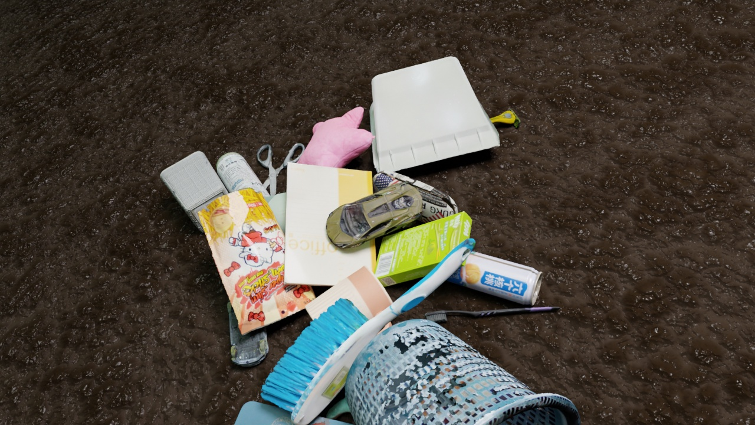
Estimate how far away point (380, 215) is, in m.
0.82
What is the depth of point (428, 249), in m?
0.79
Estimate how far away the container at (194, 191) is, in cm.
99.3
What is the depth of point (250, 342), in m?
0.80
